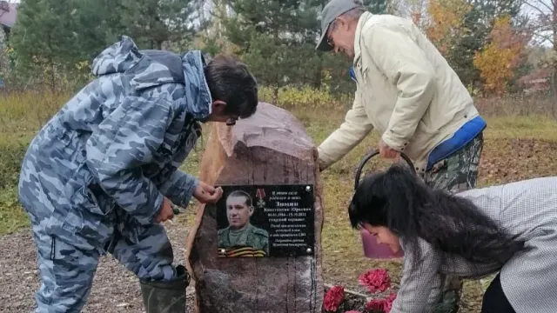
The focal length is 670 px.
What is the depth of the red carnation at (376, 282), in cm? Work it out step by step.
Opposite edges: (358, 280), (390, 280)
Actual size ≈ 15.2 cm
Size in the image = 390 - 358 = 32 px
Depth = focal length · actual size / size in the image = 670 · 15.2 / 32 = 318.2 cm
